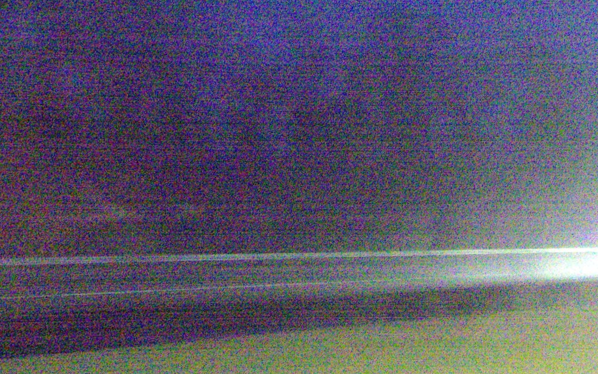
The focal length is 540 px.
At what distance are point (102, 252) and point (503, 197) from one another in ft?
110

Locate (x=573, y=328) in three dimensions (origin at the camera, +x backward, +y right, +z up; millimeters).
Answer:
(-3451, 1878, -931)

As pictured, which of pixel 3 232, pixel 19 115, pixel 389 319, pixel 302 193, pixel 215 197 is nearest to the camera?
pixel 389 319

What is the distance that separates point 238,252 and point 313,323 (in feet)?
88.8

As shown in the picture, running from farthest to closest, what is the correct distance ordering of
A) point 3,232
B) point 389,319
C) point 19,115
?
point 19,115 > point 3,232 > point 389,319

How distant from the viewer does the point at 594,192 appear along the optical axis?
1959 inches

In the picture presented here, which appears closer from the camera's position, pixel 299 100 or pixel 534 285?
pixel 534 285

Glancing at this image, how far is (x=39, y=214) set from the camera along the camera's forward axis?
33.3m

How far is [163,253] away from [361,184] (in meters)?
21.0

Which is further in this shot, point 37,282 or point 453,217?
point 453,217

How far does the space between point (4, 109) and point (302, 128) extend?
24961 millimetres

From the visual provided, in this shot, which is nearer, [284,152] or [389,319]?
[389,319]

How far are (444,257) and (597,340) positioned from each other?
3329 centimetres

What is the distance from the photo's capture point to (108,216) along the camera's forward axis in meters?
34.5

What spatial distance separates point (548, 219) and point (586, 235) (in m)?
4.05

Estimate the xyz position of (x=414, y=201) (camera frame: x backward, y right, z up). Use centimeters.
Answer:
(-4386, 950, -113)

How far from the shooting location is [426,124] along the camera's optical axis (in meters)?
42.1

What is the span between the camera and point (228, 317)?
3.82m

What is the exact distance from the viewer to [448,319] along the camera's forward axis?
3121mm

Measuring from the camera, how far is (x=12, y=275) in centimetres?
2627

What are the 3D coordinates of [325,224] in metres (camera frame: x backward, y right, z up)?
(-38.47, 1.89, -2.56)

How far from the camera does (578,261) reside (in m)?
5.13

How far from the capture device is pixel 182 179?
37.8 m
